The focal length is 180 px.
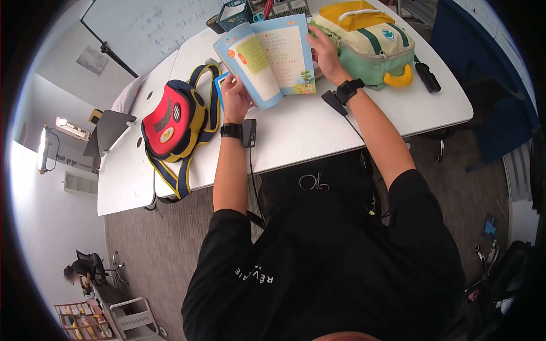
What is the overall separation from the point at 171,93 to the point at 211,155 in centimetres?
27.8

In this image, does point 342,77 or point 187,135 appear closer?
point 342,77

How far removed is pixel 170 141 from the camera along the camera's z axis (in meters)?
0.454

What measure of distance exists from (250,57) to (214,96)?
301 mm

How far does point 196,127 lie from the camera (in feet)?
1.593

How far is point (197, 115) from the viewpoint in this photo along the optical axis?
481 mm

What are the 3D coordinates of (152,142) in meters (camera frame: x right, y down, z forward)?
(-0.433, -0.095, 0.476)

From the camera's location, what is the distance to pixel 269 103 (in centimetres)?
40.5

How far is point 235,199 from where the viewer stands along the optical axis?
0.387 m

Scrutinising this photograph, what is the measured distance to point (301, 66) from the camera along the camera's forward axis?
365mm

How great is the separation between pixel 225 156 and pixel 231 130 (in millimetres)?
64

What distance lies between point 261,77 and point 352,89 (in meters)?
0.200

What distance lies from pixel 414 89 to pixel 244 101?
456 millimetres

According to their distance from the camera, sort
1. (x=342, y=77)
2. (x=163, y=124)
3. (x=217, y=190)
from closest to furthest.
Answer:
(x=342, y=77), (x=217, y=190), (x=163, y=124)

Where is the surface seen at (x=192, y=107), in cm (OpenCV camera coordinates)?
(-25.8, -18.8, 45.2)

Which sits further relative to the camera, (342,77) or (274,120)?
(274,120)

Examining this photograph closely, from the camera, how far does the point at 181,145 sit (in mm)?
455

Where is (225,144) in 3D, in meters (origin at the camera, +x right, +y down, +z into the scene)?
(-0.131, -0.061, 0.409)

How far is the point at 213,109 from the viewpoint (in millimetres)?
539

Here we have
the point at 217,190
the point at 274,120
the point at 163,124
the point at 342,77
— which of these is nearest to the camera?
the point at 342,77

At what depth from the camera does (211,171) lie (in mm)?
482

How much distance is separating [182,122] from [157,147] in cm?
12.5

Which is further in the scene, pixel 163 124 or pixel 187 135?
pixel 163 124
